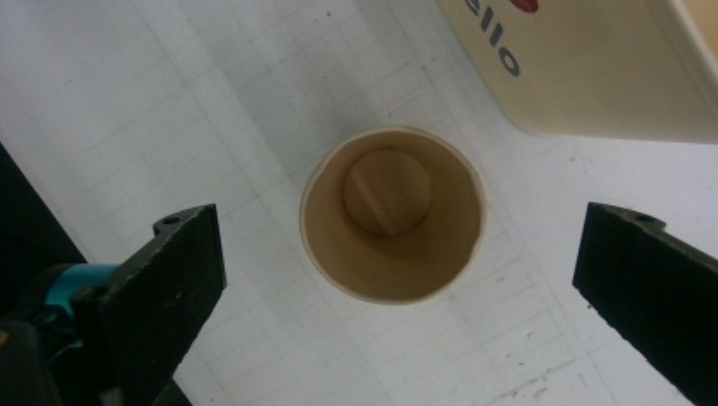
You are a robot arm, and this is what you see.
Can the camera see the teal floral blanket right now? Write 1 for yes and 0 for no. 0
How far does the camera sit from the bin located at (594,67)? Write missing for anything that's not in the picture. Looks like 0.112 m.
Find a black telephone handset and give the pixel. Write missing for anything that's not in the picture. missing
